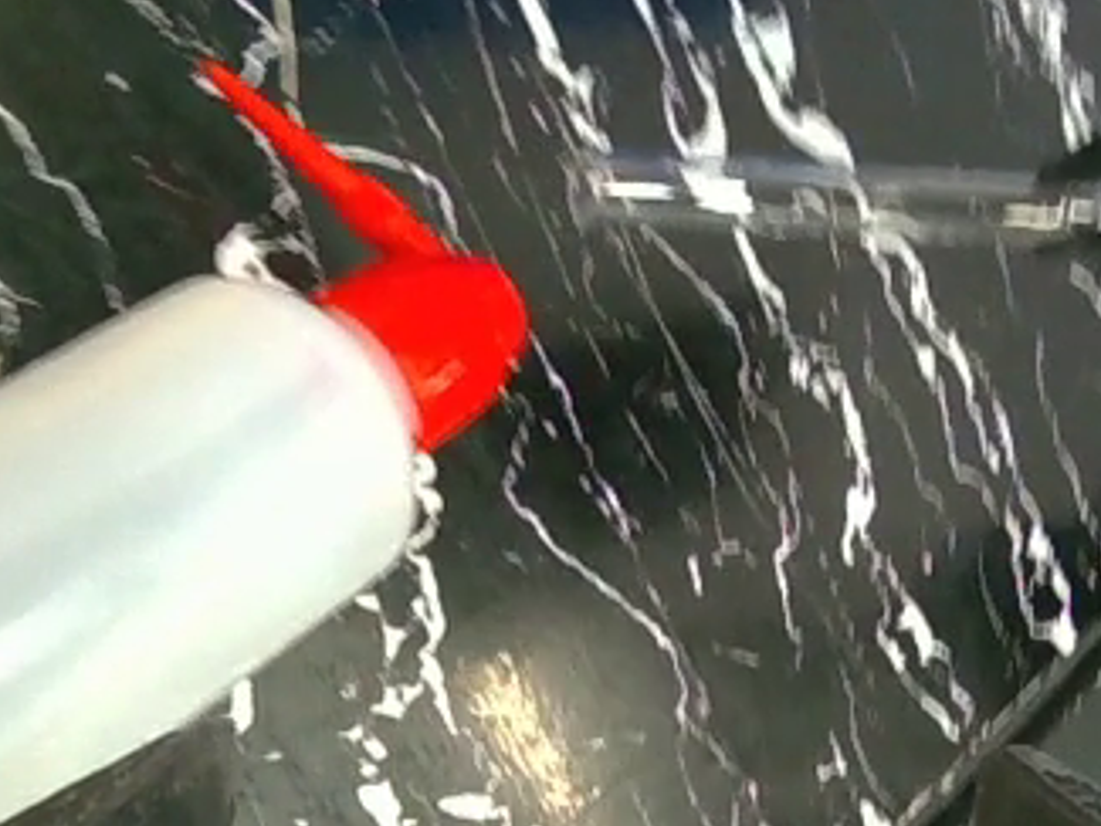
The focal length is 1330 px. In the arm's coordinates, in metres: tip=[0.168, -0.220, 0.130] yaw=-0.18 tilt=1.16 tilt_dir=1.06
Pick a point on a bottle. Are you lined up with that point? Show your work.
Bottle: at (52, 573)
Where the gripper would land if lowered vertically: (219, 798)
Offset right in the picture ~ -0.045 m
Offset up in the picture ~ 0.027 m
Picture right, in the arm's axes = (cos(yaw), sin(yaw)) = (cos(-0.18), sin(-0.18)) = (0.984, -0.179)
Picture up, in the arm's axes = (-sin(yaw), cos(yaw)) = (0.179, 0.984)
Move = offset right * picture right + offset up * picture up = -0.045 * (0.984, -0.179) + 0.027 * (0.179, 0.984) = (-0.039, 0.035) m
Goal = tip + move = (0.168, -0.220) + (-0.039, 0.035) = (0.129, -0.185) m
Distance to move = sqrt((-0.039)**2 + 0.035**2) = 0.052 m
Lined up (within 0.02 m)? 0.052 >= 0.02, so no
